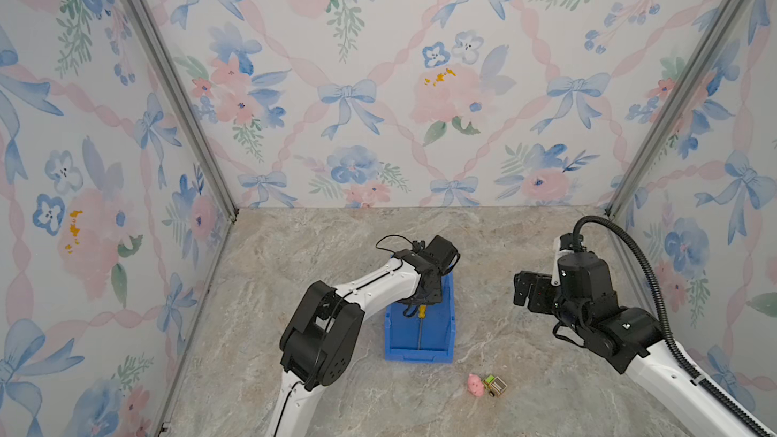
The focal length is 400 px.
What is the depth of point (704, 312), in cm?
90.1
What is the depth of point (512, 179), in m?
1.18
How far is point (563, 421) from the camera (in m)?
0.84
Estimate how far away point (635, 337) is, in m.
0.52
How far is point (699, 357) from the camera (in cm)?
90.8
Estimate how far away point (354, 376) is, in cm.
90.3
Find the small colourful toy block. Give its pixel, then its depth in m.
(494, 386), 0.852 m
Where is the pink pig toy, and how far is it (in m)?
(474, 384), 0.861 m
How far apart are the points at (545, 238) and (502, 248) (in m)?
0.13
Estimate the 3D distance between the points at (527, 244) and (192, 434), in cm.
94.4
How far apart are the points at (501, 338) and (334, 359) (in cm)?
53.8
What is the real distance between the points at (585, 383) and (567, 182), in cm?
58.4
